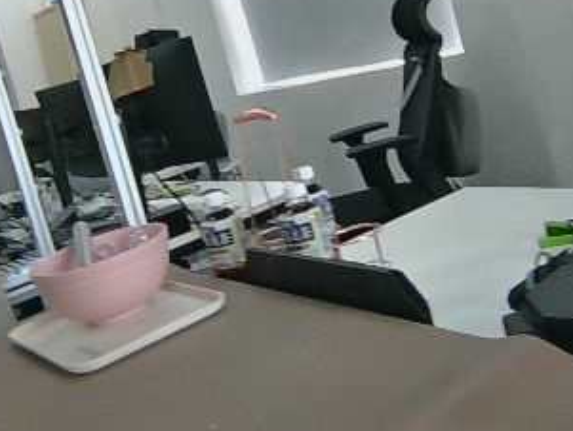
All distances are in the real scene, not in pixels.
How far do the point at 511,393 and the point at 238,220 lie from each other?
686 mm

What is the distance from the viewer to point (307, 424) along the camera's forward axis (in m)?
0.772

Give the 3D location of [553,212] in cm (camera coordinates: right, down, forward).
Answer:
(45.4, -0.6, 150.8)

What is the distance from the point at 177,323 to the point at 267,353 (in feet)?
0.647

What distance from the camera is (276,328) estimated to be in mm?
1027

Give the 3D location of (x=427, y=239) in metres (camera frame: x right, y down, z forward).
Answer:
(0.247, 0.041, 1.560)

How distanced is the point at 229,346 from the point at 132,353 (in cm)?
14.3

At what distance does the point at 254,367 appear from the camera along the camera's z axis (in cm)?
93.1

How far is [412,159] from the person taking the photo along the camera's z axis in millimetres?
3055

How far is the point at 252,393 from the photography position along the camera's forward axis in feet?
2.847

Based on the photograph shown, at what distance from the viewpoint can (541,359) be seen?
741 millimetres

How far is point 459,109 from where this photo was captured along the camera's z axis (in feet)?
9.957

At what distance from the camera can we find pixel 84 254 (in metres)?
1.264

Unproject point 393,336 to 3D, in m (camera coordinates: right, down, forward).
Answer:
(0.107, 0.120, 0.900)

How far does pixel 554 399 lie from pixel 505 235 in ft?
2.594

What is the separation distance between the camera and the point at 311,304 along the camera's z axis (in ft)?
3.519
